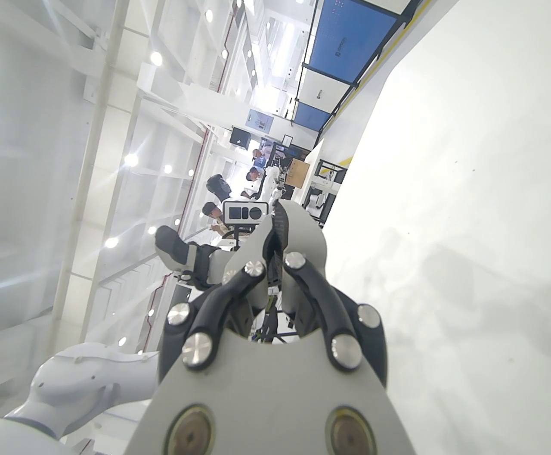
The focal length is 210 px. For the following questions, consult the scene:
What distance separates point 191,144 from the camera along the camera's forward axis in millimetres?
4633

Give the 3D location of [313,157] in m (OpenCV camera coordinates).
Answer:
(0.277, -0.478, 1.542)

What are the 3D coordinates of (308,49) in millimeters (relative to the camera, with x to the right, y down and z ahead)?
(449, -2500, 2876)

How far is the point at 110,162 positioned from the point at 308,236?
3.448m

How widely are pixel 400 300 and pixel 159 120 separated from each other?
174.78 inches

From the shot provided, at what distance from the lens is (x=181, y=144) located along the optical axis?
4335mm

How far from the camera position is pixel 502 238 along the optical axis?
0.150 meters

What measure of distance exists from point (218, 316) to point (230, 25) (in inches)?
226.52

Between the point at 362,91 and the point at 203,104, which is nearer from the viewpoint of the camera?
the point at 362,91

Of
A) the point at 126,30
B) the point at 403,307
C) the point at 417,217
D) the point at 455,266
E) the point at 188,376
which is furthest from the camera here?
the point at 126,30

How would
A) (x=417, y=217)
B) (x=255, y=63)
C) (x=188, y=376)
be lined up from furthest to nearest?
(x=255, y=63) > (x=417, y=217) > (x=188, y=376)

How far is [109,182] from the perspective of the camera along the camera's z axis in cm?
261.0

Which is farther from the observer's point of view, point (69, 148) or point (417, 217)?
point (69, 148)

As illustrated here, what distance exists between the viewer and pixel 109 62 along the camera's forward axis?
7.881ft

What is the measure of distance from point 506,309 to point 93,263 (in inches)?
153.09

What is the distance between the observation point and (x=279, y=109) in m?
4.911

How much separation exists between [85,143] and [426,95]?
12.206ft

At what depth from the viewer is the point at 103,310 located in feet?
10.864

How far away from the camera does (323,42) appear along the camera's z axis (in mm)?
2648

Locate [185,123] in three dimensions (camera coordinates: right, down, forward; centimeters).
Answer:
(-198.3, -201.2, 409.6)

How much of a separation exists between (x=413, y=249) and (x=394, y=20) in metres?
3.033

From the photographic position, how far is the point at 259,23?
166.64 inches
